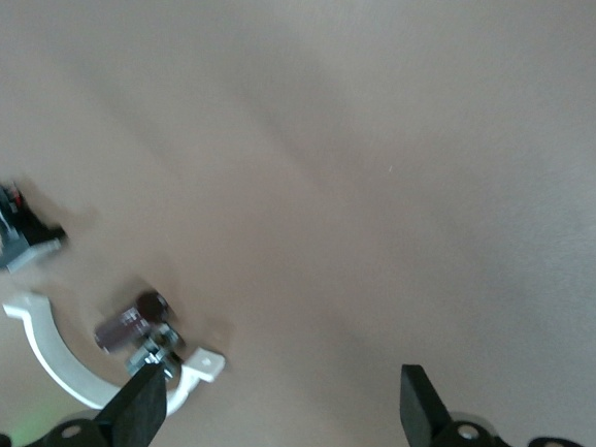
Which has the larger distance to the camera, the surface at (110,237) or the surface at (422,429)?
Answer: the surface at (110,237)
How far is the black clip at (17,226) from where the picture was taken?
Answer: 318 millimetres
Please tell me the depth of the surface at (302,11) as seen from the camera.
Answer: 229 millimetres
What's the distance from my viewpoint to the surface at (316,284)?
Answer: 288 millimetres
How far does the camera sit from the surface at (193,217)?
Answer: 294 millimetres
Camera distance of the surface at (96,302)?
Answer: 349 millimetres
